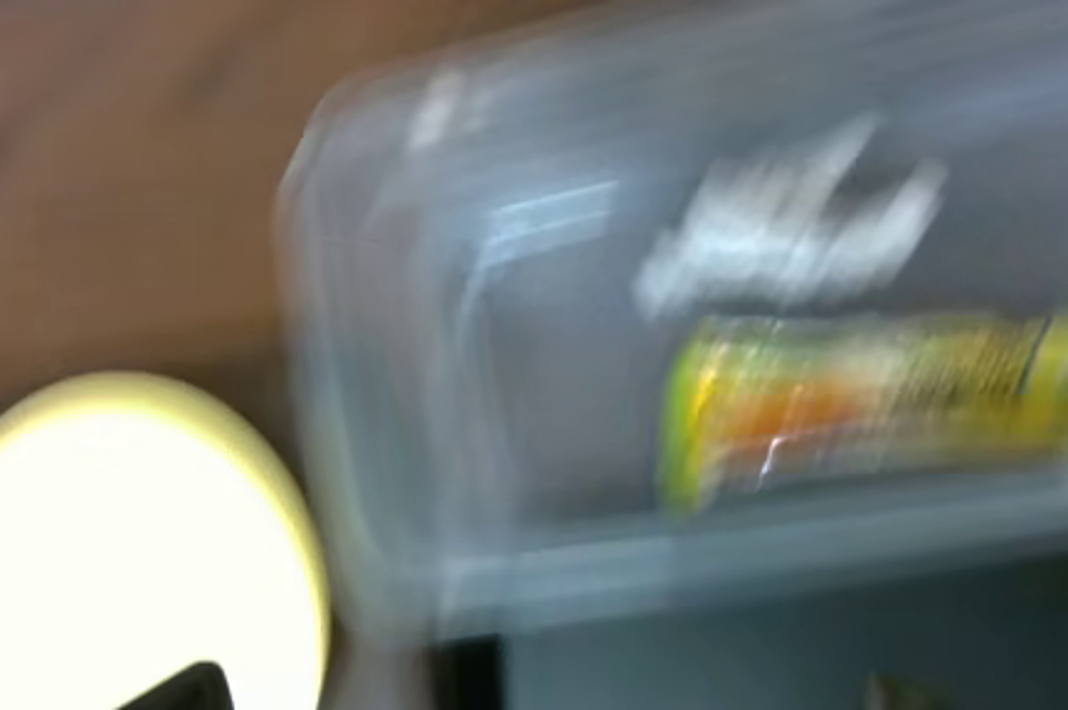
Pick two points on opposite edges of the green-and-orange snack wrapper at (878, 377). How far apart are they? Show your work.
Actual size ≈ 5.1 cm
Endpoints: (870, 316), (892, 469)
Size in the image = √((892 - 870)² + (469 - 316)²) = 155 px
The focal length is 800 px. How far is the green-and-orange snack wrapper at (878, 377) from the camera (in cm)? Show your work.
Distance from the camera = focal length × actual size / size in the image = 800 × 5.1 / 155 = 26.3 cm
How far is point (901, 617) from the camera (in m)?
0.269
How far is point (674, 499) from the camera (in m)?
0.283
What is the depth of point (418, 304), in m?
0.307
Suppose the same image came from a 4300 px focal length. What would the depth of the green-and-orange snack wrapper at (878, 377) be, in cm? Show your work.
Distance from the camera = focal length × actual size / size in the image = 4300 × 5.1 / 155 = 141.5 cm
